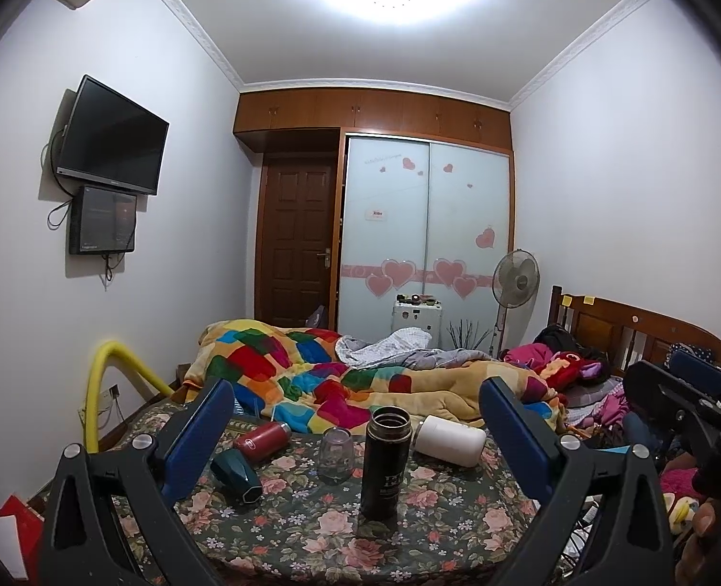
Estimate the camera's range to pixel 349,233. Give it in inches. The camera is 94.5 in from pixel 349,233.
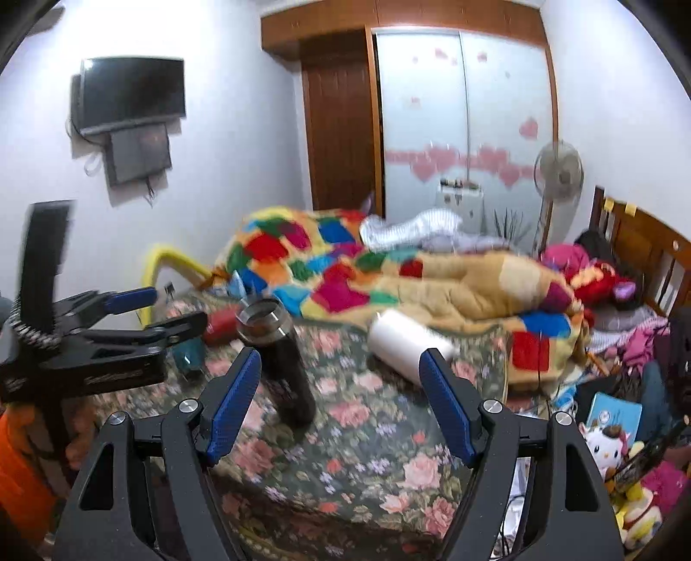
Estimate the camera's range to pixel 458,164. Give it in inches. The camera is 71.7 in from pixel 458,164.
